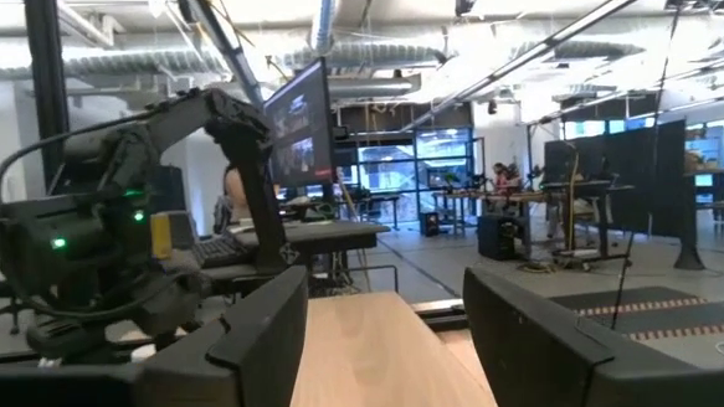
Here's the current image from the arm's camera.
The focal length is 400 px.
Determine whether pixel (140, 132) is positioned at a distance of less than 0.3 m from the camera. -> no
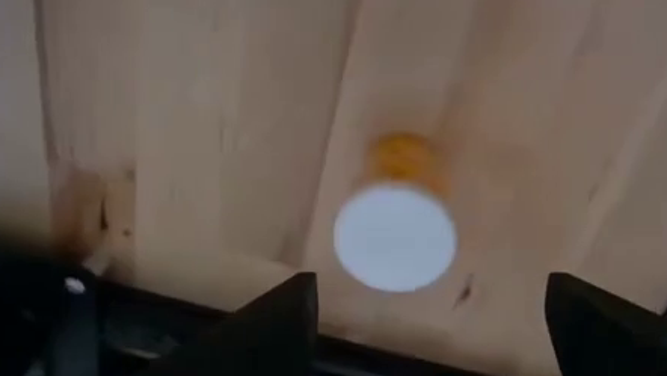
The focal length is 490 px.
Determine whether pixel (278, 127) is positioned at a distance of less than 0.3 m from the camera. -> yes
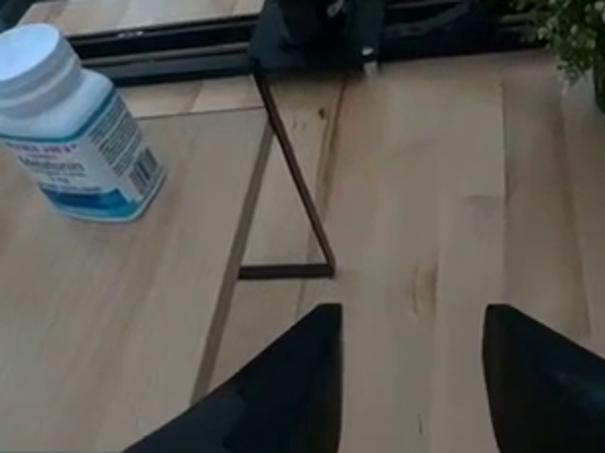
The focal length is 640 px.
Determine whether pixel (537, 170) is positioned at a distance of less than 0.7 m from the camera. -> yes
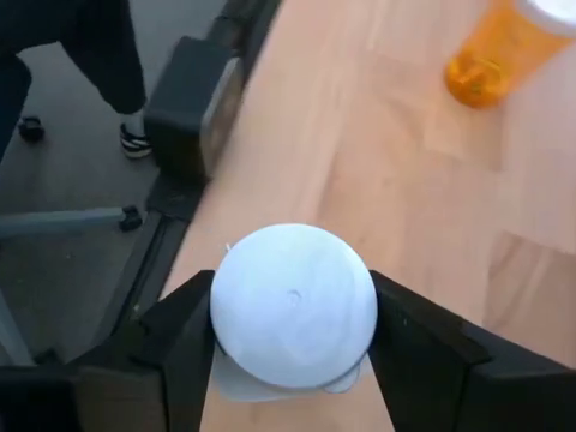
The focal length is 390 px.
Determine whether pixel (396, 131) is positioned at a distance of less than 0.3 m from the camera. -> yes
